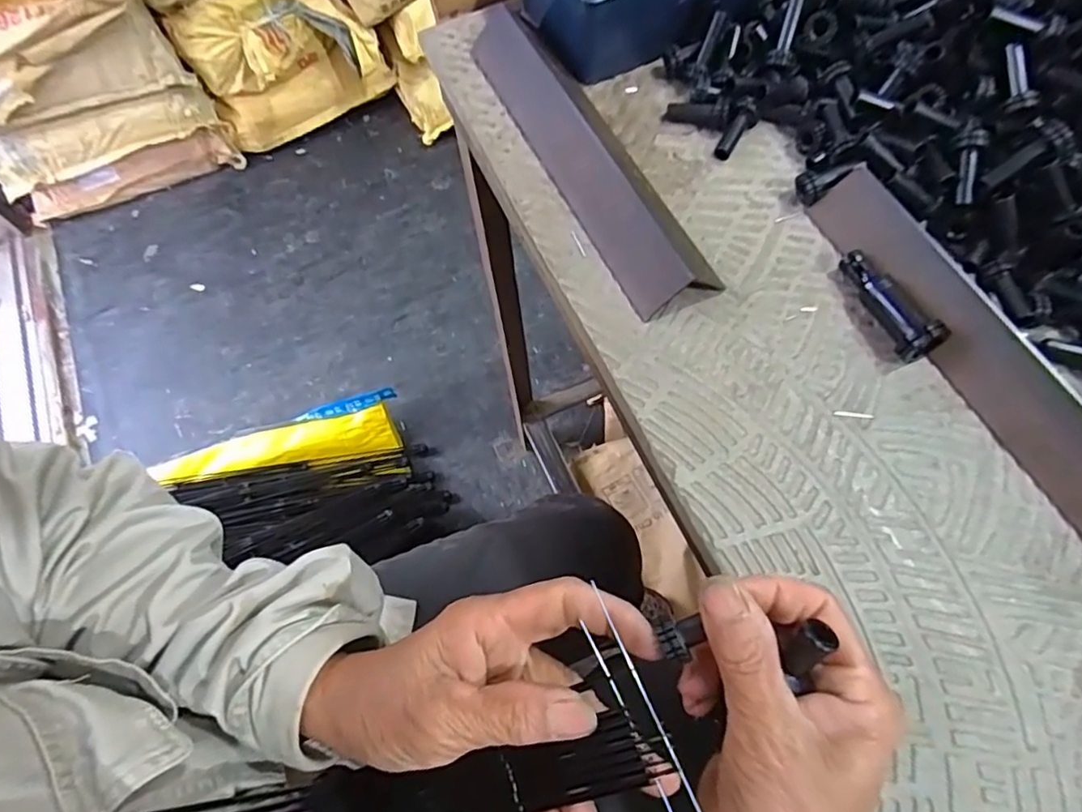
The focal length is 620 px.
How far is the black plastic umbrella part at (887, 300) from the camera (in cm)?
32.2
